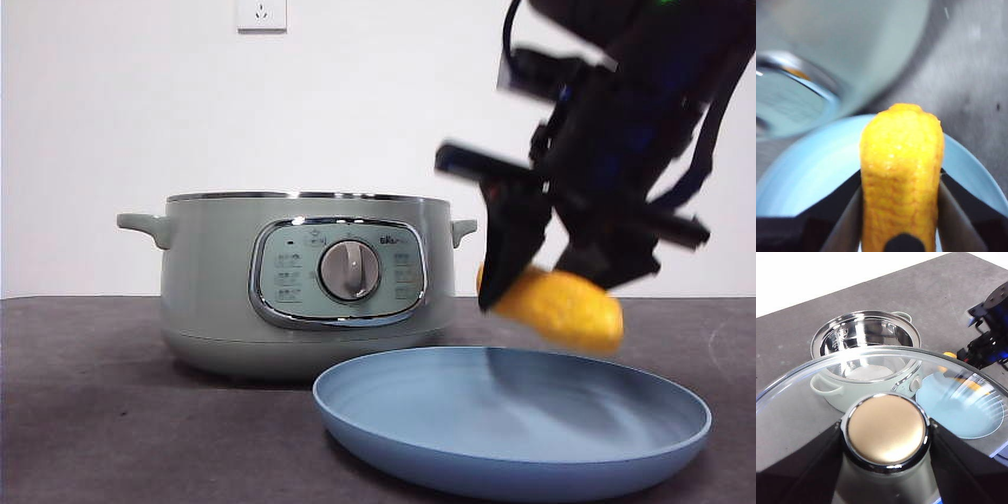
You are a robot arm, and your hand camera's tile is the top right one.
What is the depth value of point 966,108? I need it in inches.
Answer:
7.5in
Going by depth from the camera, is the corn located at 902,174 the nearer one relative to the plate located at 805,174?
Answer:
yes
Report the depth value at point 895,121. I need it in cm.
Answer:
9.8cm
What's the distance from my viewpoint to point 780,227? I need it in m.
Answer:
0.057m
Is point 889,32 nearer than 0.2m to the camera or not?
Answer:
yes
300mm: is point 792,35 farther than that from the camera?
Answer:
no
